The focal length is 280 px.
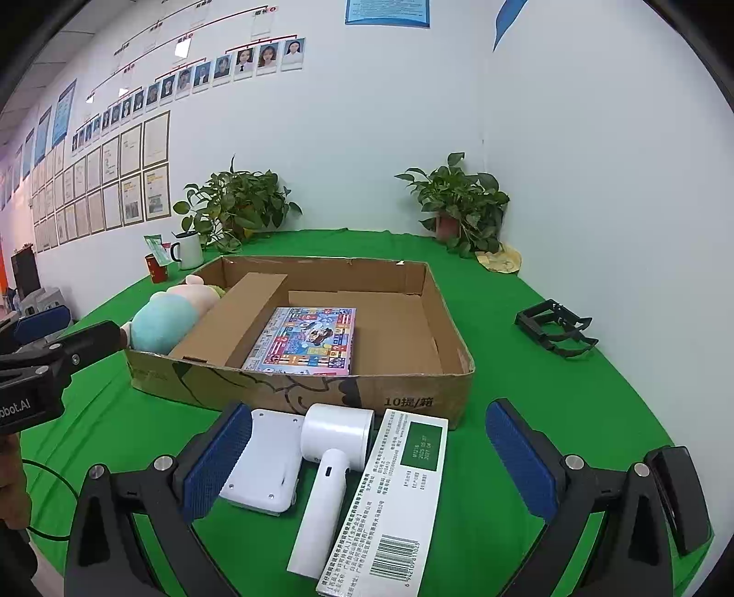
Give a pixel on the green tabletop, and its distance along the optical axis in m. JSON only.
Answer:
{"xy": [574, 381], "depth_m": 0.346}

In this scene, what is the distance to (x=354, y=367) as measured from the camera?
1.190 ft

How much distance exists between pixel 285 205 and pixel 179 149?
77.2 centimetres

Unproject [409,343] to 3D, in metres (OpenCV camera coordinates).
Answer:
(0.060, 0.040, 0.417)

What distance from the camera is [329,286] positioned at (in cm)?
57.1

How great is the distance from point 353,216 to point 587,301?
102.9 centimetres

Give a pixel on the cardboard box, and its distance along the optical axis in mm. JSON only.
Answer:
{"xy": [415, 404], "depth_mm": 257}

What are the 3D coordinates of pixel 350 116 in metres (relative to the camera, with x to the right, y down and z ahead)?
(-0.081, -0.882, 1.015)

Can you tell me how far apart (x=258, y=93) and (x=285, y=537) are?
1.537 metres

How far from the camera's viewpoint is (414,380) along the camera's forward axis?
0.244m

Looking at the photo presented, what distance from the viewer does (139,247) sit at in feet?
4.331

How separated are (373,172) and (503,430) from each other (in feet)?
4.094

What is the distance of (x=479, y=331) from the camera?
1.580 ft

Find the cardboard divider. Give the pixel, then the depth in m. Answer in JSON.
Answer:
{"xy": [230, 322], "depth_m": 0.331}

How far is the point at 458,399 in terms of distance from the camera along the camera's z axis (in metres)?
0.257

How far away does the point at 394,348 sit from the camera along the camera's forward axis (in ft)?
1.330

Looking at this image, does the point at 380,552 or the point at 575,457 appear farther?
the point at 380,552

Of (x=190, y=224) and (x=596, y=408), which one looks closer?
(x=596, y=408)

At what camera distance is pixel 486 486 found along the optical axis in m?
0.215

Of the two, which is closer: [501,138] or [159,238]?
[159,238]
